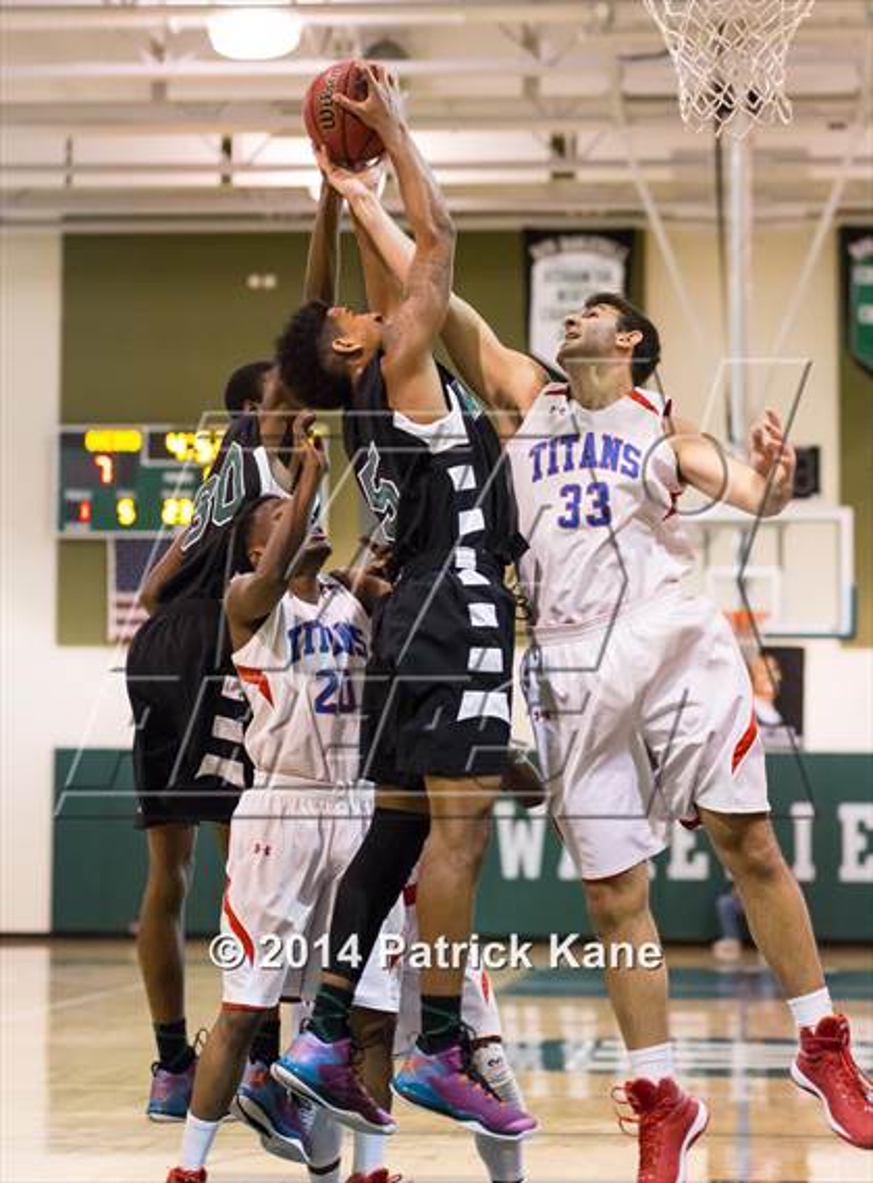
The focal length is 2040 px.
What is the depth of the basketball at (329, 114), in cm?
558.6
